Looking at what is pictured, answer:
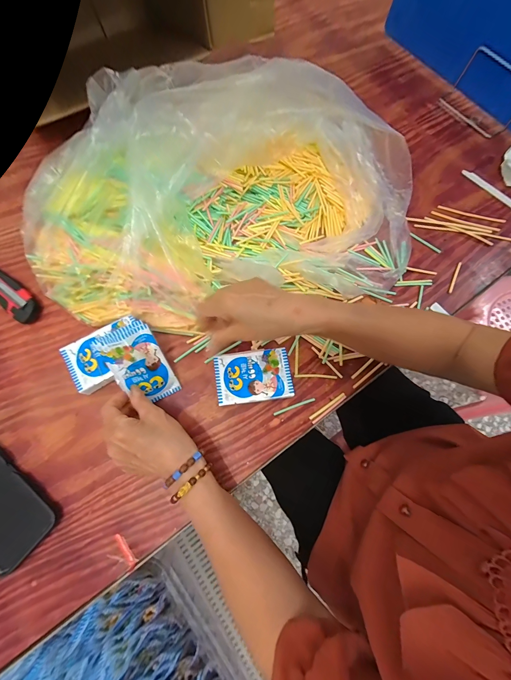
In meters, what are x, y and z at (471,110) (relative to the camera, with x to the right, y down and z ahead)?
(0.476, -0.507, 0.585)

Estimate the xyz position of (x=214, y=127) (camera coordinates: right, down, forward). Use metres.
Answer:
(-0.058, -0.307, 0.382)

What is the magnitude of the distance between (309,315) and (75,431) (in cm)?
34.5

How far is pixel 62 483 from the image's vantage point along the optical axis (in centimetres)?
33.8

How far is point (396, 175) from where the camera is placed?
16.93 inches

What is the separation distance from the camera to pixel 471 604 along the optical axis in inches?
6.96

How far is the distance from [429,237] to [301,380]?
357 mm

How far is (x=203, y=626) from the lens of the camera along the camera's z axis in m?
0.38

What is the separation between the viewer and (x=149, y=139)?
12.76 inches

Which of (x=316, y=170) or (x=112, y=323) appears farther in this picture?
(x=316, y=170)

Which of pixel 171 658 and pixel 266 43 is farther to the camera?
pixel 266 43

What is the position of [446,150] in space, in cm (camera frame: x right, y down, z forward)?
(39.2, -39.0, 54.4)

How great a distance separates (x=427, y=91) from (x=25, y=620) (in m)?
1.15

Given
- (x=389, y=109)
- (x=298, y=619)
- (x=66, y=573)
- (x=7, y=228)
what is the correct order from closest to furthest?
(x=298, y=619) < (x=66, y=573) < (x=7, y=228) < (x=389, y=109)

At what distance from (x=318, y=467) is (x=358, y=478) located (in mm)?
118

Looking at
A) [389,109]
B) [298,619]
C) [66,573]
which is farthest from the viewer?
[389,109]

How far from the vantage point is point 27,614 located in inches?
11.82

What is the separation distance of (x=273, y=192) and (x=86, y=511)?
0.55 meters

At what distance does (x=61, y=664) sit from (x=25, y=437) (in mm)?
279

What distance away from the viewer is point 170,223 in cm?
34.1

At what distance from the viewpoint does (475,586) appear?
7.35 inches

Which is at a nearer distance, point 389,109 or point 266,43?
point 266,43

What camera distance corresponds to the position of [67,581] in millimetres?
311
